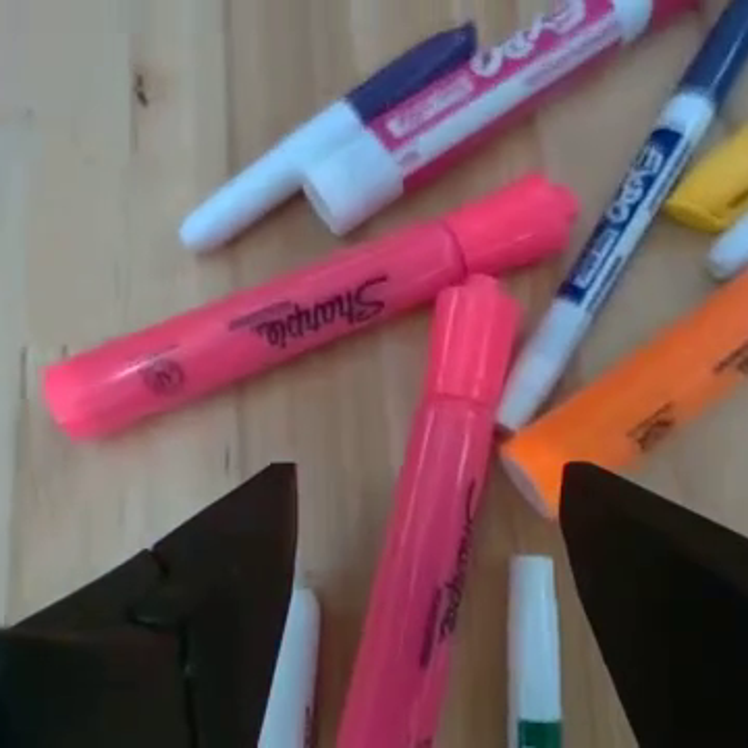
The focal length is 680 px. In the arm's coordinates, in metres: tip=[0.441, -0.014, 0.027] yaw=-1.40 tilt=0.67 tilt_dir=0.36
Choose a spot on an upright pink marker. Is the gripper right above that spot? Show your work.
Upright pink marker: pixel (431, 518)
Where the gripper would land: (444, 514)
Error right in the image: about -0.002 m
Error up in the image: about -0.001 m
Image right, in the arm's axes = (cos(yaw), sin(yaw)) = (cos(-1.40), sin(-1.40)) = (0.170, -0.985)
Image up, in the arm's axes = (-sin(yaw), cos(yaw)) = (0.985, 0.170)
Move = error right * image right + error up * image up = -0.002 * (0.170, -0.985) + (-0.001) * (0.985, 0.170) = (-0.001, 0.002) m
New position = tip + move = (0.441, -0.014) + (-0.001, 0.002) = (0.440, -0.012) m
Length of the move = sqrt((-0.001)^2 + 0.002^2) = 0.002 m
Lined up (within 0.02 m)? 0.002 < 0.02, so yes
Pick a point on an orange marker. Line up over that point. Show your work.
Orange marker: pixel (746, 312)
Where the gripper would land: (444, 514)
Error right in the image: about 0.063 m
Error up in the image: about 0.039 m
Image right, in the arm's axes = (cos(yaw), sin(yaw)) = (cos(-1.40), sin(-1.40)) = (0.170, -0.985)
Image up, in the arm's axes = (-sin(yaw), cos(yaw)) = (0.985, 0.170)
Move = error right * image right + error up * image up = 0.063 * (0.170, -0.985) + 0.039 * (0.985, 0.170) = (0.049, -0.055) m
New position = tip + move = (0.441, -0.014) + (0.049, -0.055) = (0.490, -0.069) m
Length of the move = sqrt(0.049^2 + (-0.055)^2) = 0.074 m
Lined up before the move (within 0.02 m)? 0.074 >= 0.02, so no
